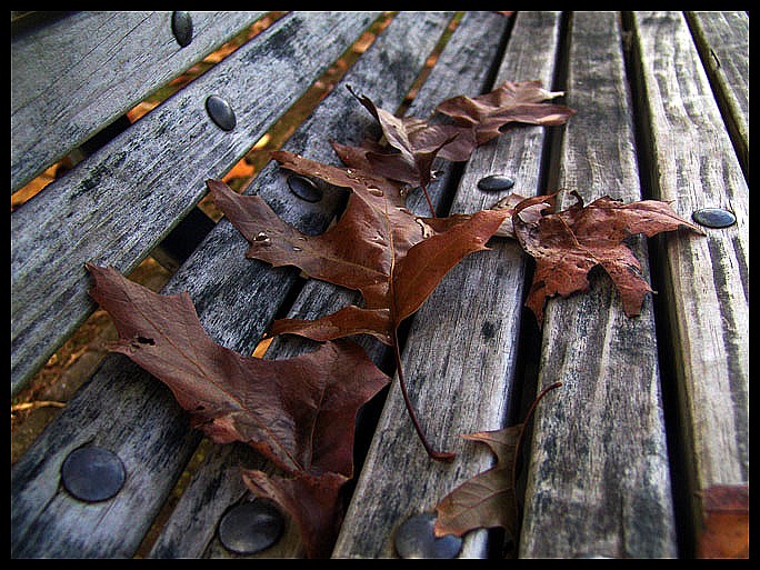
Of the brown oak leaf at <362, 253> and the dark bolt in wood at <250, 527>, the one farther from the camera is the brown oak leaf.
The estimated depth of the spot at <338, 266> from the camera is forty-five centimetres.
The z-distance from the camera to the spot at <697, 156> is fifty-two centimetres.
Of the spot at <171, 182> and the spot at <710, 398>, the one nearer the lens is the spot at <710, 398>.
